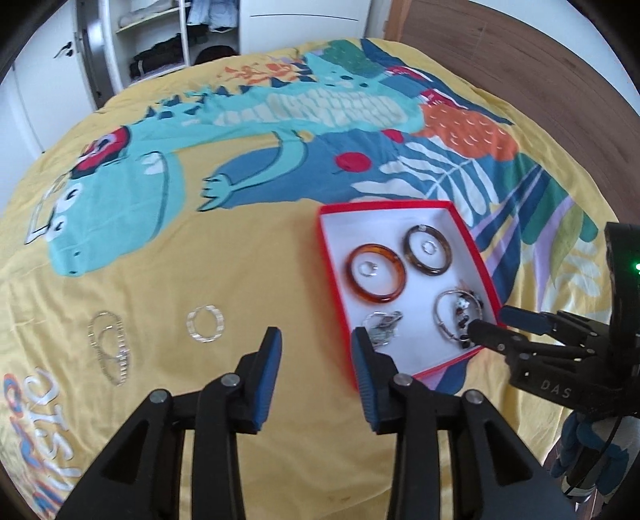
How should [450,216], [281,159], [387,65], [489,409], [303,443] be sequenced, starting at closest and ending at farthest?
[489,409] → [303,443] → [450,216] → [281,159] → [387,65]

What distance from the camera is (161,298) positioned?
0.243 metres

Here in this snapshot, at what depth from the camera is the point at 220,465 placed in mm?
43

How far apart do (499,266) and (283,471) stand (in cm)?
39.3

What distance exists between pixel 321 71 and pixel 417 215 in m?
0.633

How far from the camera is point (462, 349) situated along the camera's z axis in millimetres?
251

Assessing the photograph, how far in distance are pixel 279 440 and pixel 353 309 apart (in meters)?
0.160

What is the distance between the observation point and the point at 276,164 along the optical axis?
1.155 feet

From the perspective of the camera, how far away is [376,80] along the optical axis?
557 millimetres

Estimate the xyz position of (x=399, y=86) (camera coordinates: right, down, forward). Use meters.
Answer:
(0.230, -0.514, 0.521)

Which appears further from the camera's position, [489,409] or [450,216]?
[450,216]

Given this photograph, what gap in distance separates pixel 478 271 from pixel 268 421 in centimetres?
31.1

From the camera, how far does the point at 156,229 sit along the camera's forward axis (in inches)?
11.20

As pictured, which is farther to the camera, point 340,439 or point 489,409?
point 340,439

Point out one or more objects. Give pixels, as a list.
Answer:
- silver chain (109, 345)
- clear bracelet (204, 324)

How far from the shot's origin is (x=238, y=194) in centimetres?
31.9

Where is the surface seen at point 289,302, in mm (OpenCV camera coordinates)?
(-30, 34, 259)

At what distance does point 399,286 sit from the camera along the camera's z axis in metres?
0.275
